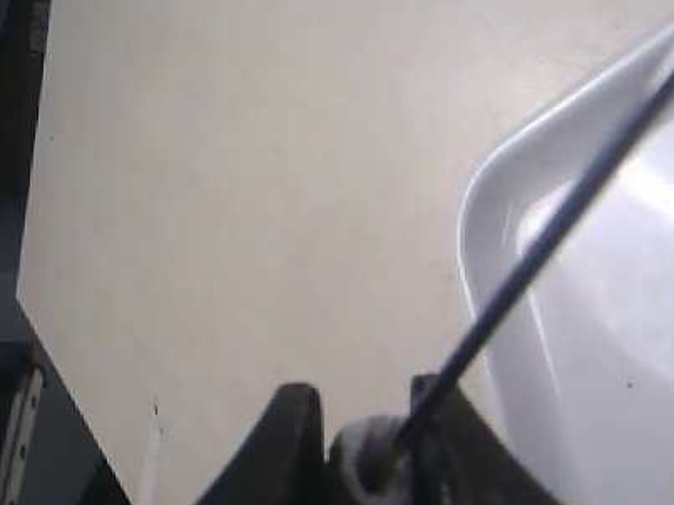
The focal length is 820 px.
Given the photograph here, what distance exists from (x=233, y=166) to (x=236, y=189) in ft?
0.043

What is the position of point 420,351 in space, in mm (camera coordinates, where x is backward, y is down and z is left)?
(-279, 34, -28)

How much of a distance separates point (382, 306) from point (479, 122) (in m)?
0.078

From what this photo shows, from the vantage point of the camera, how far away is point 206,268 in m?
0.430

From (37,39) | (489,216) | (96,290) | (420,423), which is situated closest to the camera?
(420,423)

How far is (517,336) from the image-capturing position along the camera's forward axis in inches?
9.27

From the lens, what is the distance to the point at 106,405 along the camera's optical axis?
1.830 ft

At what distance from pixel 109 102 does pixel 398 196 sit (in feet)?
1.144

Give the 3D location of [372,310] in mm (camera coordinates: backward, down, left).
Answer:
(-303, 21, -13)

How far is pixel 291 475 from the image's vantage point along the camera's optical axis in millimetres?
90

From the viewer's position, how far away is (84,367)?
1.972 ft

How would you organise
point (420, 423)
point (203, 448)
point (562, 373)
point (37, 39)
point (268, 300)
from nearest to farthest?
point (420, 423) → point (562, 373) → point (268, 300) → point (203, 448) → point (37, 39)

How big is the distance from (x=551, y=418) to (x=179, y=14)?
13.48 inches

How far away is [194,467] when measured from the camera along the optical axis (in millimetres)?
434

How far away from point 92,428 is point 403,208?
1.231 feet

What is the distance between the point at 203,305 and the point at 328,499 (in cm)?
33.2

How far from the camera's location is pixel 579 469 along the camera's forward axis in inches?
8.63

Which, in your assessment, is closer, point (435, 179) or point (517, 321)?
point (517, 321)

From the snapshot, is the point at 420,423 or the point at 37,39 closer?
the point at 420,423

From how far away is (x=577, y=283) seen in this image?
0.220m

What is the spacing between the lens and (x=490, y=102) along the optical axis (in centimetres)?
25.3

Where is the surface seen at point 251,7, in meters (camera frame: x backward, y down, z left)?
(-0.395, -0.118, 0.041)
